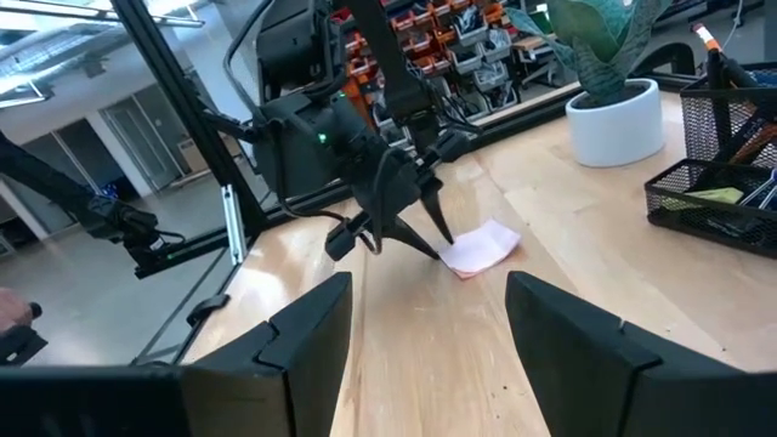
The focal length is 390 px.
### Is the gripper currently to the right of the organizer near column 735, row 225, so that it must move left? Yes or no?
No.

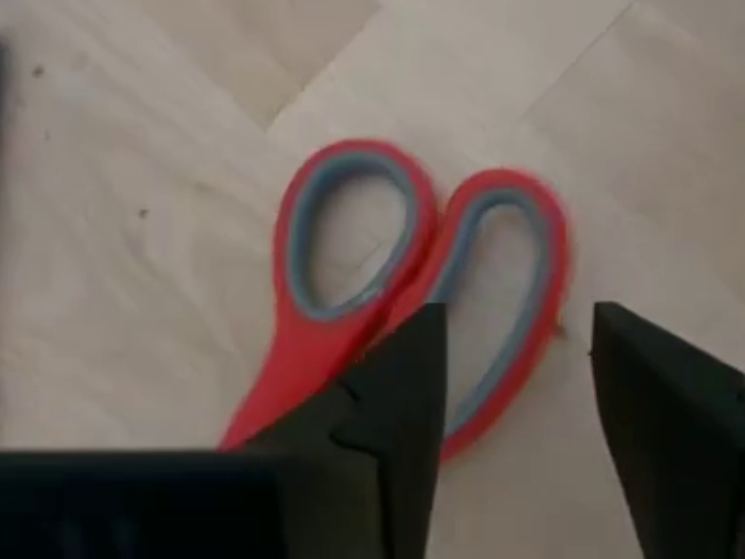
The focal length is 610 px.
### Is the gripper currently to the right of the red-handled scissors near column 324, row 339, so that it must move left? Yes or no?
Yes.

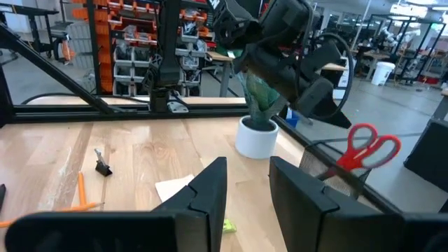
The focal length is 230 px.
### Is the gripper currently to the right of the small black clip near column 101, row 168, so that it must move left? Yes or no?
Yes.

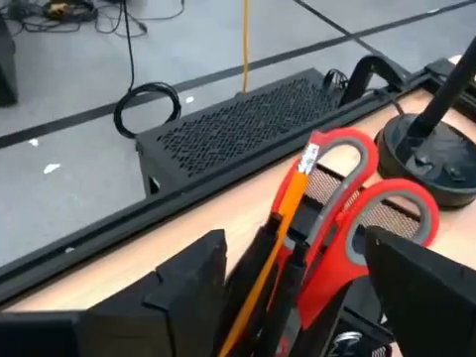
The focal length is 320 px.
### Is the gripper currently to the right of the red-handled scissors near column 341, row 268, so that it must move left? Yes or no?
No.

